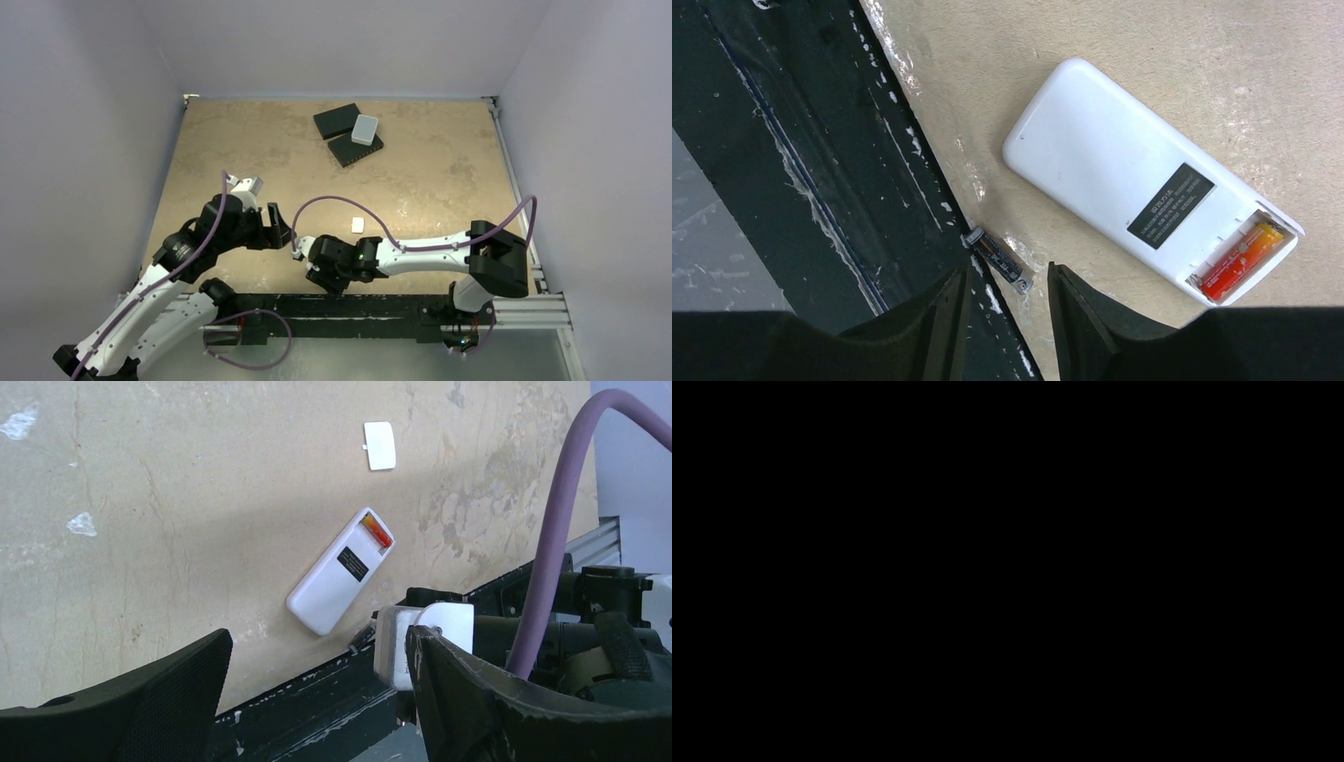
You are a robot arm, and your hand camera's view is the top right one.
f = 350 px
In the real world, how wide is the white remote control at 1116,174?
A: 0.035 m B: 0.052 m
B
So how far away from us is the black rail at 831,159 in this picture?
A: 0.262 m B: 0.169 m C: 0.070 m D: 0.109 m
B
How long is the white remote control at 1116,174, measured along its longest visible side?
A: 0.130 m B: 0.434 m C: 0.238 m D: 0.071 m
A
